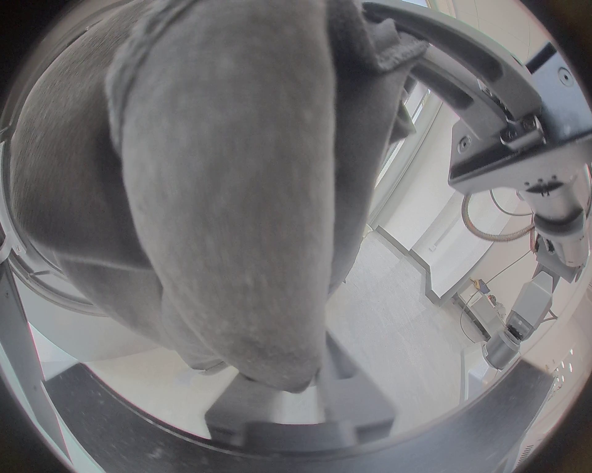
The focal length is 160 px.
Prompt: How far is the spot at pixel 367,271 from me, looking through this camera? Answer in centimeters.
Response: 119 cm

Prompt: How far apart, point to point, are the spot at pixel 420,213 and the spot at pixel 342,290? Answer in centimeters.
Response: 170 cm

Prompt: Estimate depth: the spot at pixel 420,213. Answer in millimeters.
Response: 1726 mm

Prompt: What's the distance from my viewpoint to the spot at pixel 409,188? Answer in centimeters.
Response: 174 cm

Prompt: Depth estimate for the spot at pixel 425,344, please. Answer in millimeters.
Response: 768 mm

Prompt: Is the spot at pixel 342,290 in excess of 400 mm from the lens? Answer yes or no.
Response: Yes

